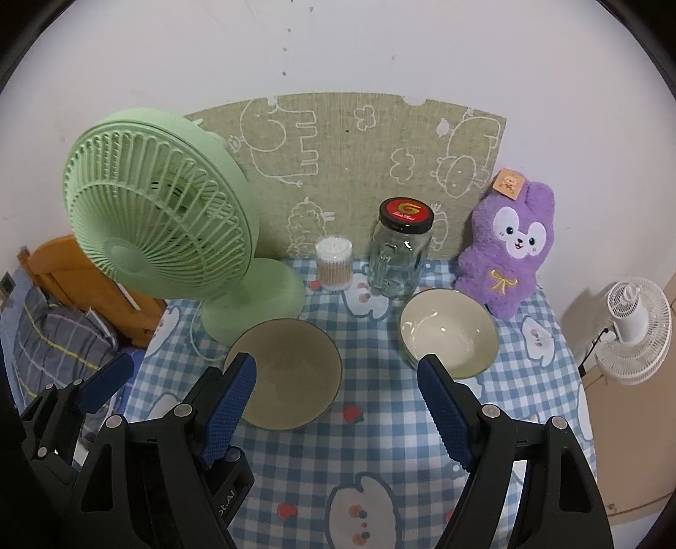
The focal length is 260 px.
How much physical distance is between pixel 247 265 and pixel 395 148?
25.0 centimetres

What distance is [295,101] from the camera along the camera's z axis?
266mm

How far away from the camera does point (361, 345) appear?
34.4cm

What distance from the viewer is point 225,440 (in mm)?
74

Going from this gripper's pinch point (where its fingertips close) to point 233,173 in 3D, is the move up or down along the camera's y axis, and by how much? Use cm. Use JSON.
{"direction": "up", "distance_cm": 11.6}

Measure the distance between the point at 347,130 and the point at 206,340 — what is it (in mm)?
357

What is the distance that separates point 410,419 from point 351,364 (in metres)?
0.104

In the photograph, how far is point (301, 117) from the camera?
0.283m

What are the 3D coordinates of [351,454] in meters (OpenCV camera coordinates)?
(0.017, 0.184, 0.249)

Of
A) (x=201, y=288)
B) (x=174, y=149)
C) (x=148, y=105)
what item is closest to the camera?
(x=174, y=149)

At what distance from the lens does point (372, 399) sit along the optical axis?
0.293 meters

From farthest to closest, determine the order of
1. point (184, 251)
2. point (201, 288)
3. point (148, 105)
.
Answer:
point (148, 105) > point (201, 288) > point (184, 251)

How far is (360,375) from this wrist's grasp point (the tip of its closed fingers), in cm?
20.2

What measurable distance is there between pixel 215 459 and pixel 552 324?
51.0 cm

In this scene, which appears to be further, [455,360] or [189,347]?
[189,347]

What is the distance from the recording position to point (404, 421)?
273mm

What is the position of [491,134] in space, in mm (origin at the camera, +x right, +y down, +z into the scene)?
(219, -220, 270)

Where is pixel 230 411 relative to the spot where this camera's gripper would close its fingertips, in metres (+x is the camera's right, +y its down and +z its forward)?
(-0.040, 0.008, -0.047)

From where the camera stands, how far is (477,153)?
0.298 m

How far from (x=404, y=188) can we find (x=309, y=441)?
360 millimetres

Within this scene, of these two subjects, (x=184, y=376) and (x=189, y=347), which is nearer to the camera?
(x=184, y=376)

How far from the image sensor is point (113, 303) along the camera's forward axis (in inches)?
22.74

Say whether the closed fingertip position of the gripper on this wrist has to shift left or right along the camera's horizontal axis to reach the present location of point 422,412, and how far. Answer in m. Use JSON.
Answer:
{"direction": "right", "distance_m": 0.103}

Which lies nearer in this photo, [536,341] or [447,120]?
[447,120]

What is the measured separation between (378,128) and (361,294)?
0.813 feet

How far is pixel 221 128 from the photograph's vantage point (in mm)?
288

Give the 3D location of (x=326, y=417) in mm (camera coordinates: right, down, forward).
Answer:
(-11, 150, 280)
